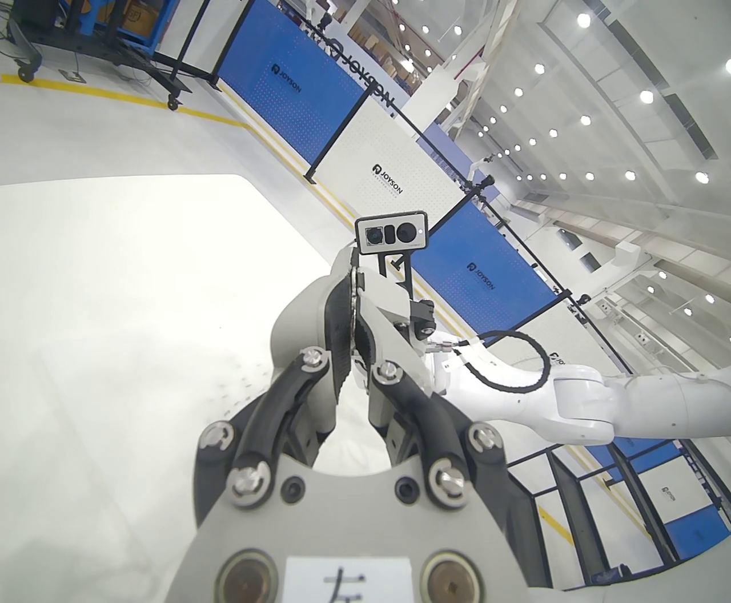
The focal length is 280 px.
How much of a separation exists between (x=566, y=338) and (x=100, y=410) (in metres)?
3.749

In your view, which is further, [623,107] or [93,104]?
[623,107]

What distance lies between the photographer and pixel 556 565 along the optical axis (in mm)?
1696

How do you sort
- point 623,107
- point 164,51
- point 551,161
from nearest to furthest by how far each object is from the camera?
point 164,51, point 623,107, point 551,161

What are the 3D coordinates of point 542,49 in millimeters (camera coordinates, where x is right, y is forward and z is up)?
(3008, 4006, 4054)

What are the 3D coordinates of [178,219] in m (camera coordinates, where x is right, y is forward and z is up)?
(-0.270, 0.405, 0.124)

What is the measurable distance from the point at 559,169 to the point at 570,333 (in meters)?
5.044

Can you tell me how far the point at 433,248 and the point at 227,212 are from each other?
109.66 inches

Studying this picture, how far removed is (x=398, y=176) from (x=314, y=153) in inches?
37.58

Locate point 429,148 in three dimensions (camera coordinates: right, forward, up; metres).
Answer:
(0.741, 2.687, 1.527)

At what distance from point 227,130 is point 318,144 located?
919 millimetres

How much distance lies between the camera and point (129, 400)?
232 mm

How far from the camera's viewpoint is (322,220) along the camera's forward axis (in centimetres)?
269.5

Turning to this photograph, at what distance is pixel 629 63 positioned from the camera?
10.160 ft

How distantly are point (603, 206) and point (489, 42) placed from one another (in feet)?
13.490

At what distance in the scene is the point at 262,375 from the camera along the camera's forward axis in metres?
0.347

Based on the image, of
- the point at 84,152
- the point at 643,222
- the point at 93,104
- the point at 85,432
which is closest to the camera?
the point at 85,432

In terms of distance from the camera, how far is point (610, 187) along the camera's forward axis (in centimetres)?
511.5

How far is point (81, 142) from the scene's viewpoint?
1.222m

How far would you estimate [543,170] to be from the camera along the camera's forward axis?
247.82 inches

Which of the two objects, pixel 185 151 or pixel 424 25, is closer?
pixel 185 151

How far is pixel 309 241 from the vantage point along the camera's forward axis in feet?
7.347
